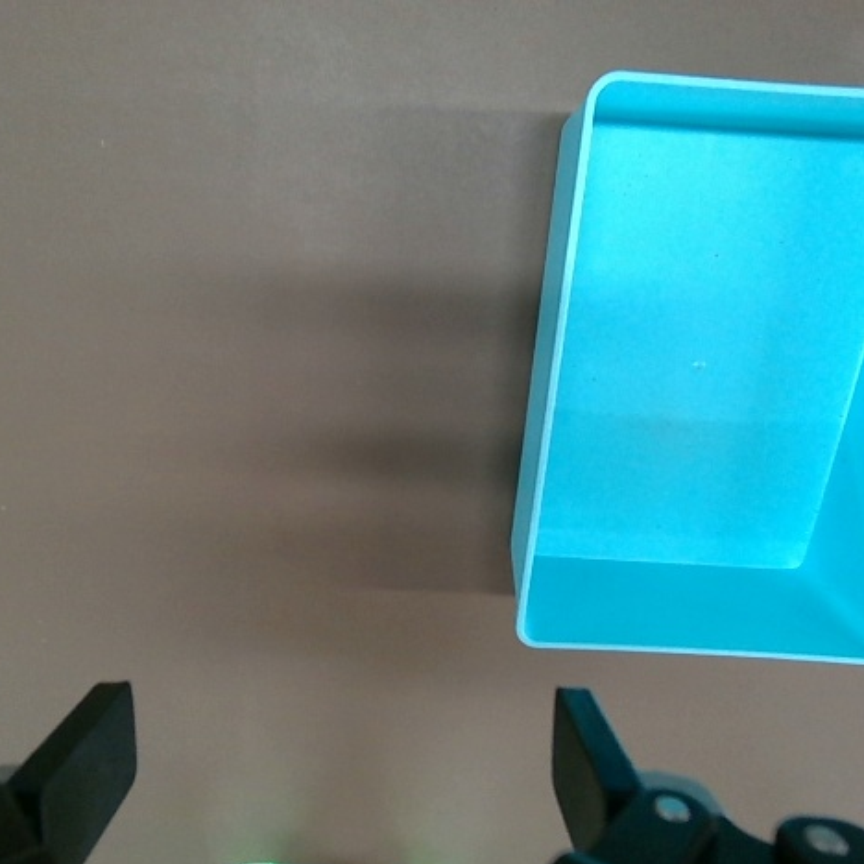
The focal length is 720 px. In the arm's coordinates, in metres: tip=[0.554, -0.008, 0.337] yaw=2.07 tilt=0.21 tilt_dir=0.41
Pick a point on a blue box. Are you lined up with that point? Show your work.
Blue box: pixel (752, 429)
Spot straight below the gripper: (385, 376)
Error right in the image ≈ 0.255 m
Error up in the image ≈ -0.039 m
Image right, in the arm's axes = (cos(yaw), sin(yaw)) = (cos(2.07), sin(2.07)) = (-0.479, 0.878)
Image up, in the arm's axes = (-sin(yaw), cos(yaw)) = (-0.878, -0.479)
Move = error right × image right + error up × image up = 0.255 × (-0.479, 0.878) + (-0.039) × (-0.878, -0.479) = (-0.088, 0.243) m
Goal = tip + move = (0.554, -0.008) + (-0.088, 0.243) = (0.466, 0.235) m
Distance to move = √((-0.088)² + 0.243²) = 0.258 m
Lined up (within 0.02 m)? 0.258 ≥ 0.02, so no
